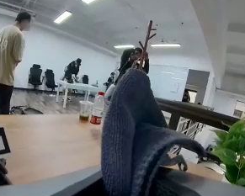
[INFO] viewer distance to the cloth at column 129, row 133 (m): 0.085
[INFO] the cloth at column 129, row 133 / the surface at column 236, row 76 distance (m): 7.094
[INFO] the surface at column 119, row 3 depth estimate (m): 3.624
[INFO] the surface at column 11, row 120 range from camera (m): 0.532
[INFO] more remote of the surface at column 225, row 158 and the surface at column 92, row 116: surface at column 92, row 116
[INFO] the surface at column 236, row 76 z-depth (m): 4.687
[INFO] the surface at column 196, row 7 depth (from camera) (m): 1.234
